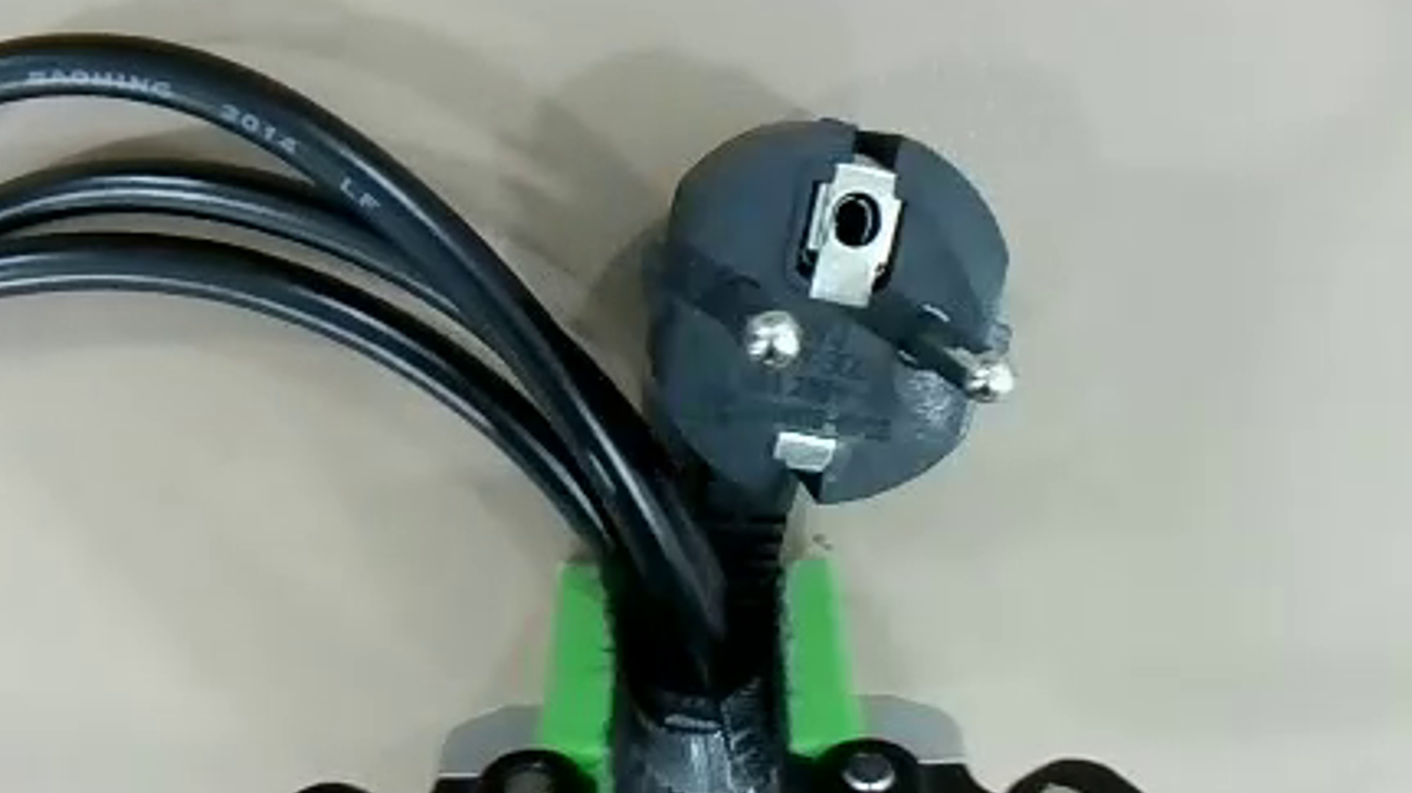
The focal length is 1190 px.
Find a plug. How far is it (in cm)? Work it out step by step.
Position in the image: (827, 316)
Edges: (650, 321), (1004, 308)
Size in pixels = √((1004 - 650)² + (321 - 308)²) = 354 px
Physical size ≈ 3.4 cm
Depth = focal length · physical size / size in pixels = 1190 · 3.4 / 354 = 11.4 cm
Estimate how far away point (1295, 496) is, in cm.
16.6
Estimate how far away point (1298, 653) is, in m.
0.177
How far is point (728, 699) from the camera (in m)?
0.132
